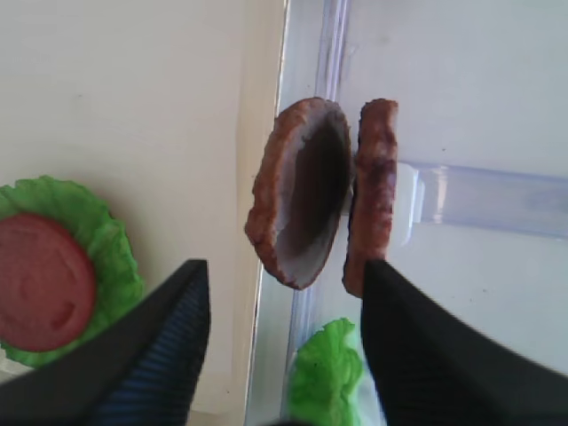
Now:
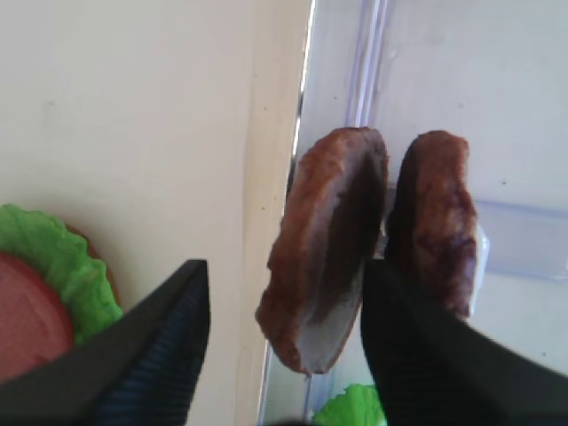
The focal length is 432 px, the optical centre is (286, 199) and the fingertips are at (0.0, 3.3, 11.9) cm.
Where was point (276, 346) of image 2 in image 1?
[259, 248]
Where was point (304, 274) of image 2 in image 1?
[278, 194]
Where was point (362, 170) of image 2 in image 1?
[323, 128]
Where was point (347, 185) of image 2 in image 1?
[310, 134]
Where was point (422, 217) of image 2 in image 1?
[360, 148]
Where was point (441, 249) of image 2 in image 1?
[371, 167]
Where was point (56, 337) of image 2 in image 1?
[82, 285]
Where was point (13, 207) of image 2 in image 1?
[49, 177]
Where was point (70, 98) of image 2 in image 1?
[95, 90]
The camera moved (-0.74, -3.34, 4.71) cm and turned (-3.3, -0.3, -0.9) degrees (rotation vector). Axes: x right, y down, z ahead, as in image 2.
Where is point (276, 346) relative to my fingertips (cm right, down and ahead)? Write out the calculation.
Same point in image 1: (259, 248)
Lens distortion: small
Corrected for the turn = (259, 248) rotated by (3.3, 0.3, 0.9) degrees = (261, 223)
Parallax in y = 223 - 346 = -123 px
Pixels from centre = 223 - 199 = 24 px
Depth = (focal length * move down - pixels from centre * move ahead) / parallax = (432 * (-3.34) - 24 * 4.71) / (-123) = (-1442.88 - 113.04) / (-123) = -1555.92 / (-123) = 12.6 cm
Right of the camera = (x - centre x) * depth / focal length = (276 - 286) * 12.6 / 432 = -0.3 cm
Down from the camera = (y - centre y) * depth / focal length = (346 - 199) * 12.6 / 432 = 4.3 cm
From the fingertips = (right, down, depth) - fingertips = (-0.3, 4.3, 12.6) - (0.0, 3.3, 11.9) = (-0.3, 1.0, 0.7) cm
Between the fingers? maybe
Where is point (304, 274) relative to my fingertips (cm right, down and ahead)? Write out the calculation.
Same point in image 1: (278, 194)
Lens distortion: small
Corrected for the turn = (278, 194) rotated by (3.3, 0.3, 0.9) degrees = (281, 169)
Parallax in y = 169 - 274 = -105 px
Pixels from centre = 169 - 199 = -30 px
Depth = (focal length * move down - pixels from centre * move ahead) / parallax = (432 * (-3.34) - (-30) * 4.71) / (-105) = (-1442.88 - (-141.3)) / (-105) = -1301.58 / (-105) = 12.4 cm
Right of the camera = (x - centre x) * depth / focal length = (304 - 286) * 12.4 / 432 = 0.5 cm
Down from the camera = (y - centre y) * depth / focal length = (274 - 199) * 12.4 / 432 = 2.2 cm
From the fingertips = (right, down, depth) - fingertips = (0.5, 2.2, 12.4) - (0.0, 3.3, 11.9) = (0.5, -1.1, 0.5) cm
Between the fingers? maybe
